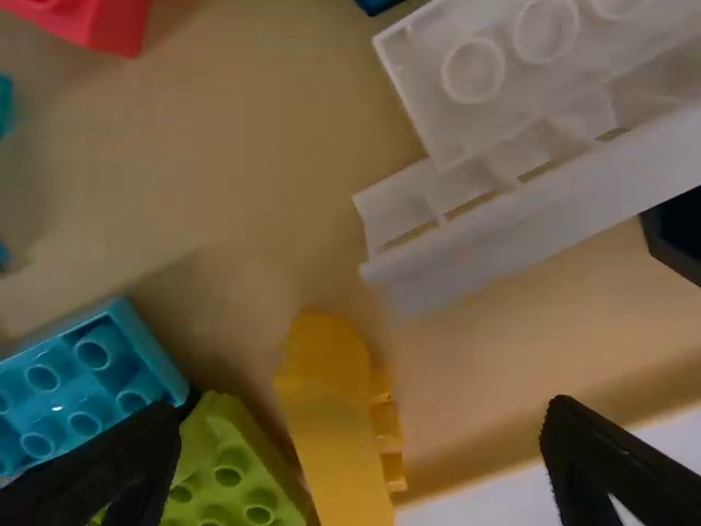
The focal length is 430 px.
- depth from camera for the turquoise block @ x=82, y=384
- 0.11 m.
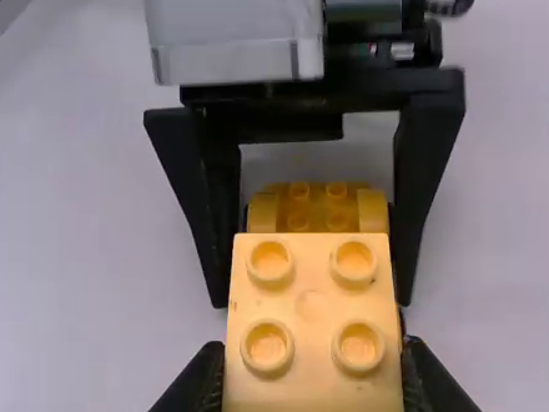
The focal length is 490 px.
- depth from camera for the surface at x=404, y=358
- 0.08 m.
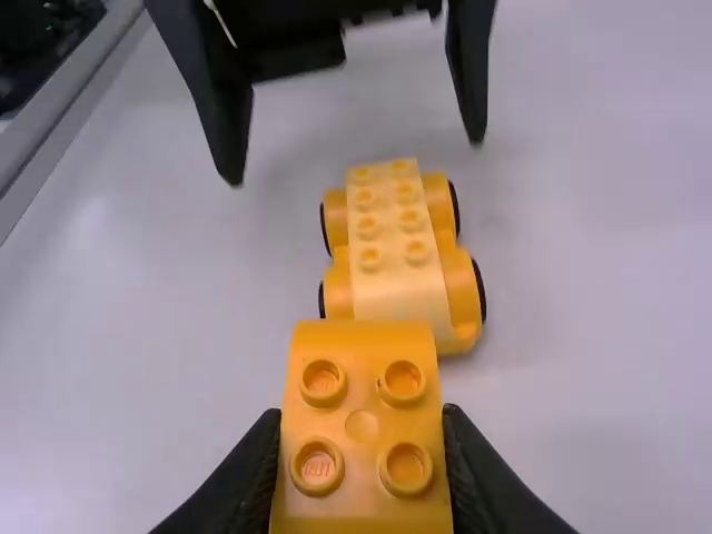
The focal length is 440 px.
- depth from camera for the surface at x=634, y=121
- 0.23 m.
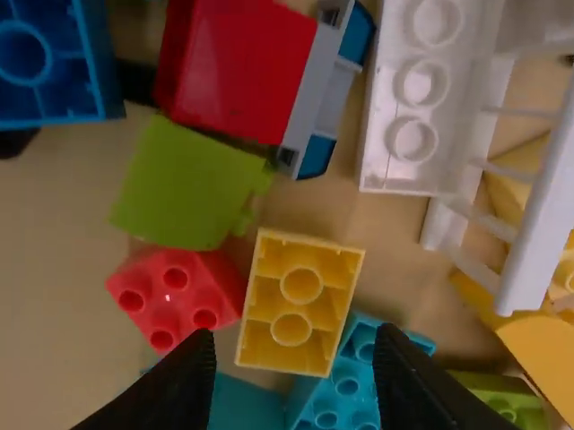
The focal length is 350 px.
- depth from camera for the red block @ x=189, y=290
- 0.11 m.
